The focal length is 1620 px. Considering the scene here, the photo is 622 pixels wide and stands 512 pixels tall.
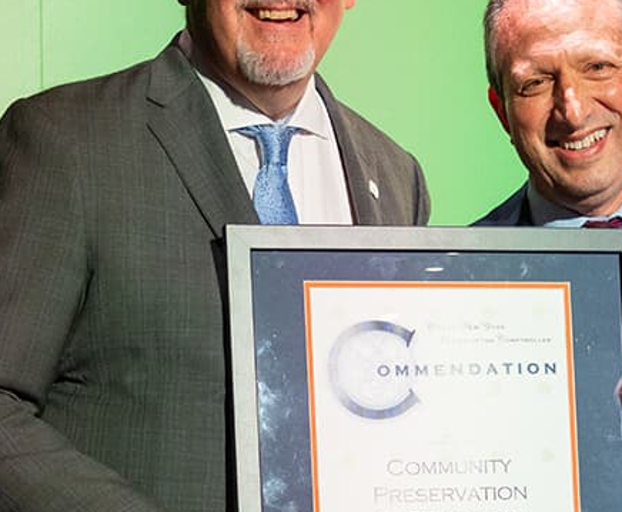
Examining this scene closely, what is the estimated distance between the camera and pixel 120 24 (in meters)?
2.78

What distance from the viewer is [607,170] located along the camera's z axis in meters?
2.17

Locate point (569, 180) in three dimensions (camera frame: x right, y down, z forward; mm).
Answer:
(349, -102, 2185)

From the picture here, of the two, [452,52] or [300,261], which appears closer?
[300,261]

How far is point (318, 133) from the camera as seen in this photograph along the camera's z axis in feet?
7.33

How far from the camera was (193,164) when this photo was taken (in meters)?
2.03

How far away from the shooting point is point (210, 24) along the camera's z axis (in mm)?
2132

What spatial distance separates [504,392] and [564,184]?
1.24 ft

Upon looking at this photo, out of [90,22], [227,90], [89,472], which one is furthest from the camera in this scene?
[90,22]

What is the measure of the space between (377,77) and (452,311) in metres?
1.02

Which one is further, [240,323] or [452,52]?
[452,52]

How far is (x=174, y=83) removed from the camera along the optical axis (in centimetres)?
211

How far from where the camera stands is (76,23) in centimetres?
276

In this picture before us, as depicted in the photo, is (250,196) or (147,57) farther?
(147,57)

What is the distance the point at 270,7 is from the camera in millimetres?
2107

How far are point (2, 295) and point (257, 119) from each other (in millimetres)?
452

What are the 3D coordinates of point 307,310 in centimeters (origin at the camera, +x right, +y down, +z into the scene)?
(0, 6, 191)

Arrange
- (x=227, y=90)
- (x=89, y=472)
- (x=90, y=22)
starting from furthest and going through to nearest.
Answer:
(x=90, y=22) → (x=227, y=90) → (x=89, y=472)

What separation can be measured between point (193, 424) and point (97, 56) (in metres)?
1.00

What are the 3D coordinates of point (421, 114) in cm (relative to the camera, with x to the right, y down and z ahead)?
(20, -25, 290)

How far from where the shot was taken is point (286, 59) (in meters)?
2.10

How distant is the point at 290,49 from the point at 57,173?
0.35 meters

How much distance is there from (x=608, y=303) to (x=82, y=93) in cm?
71
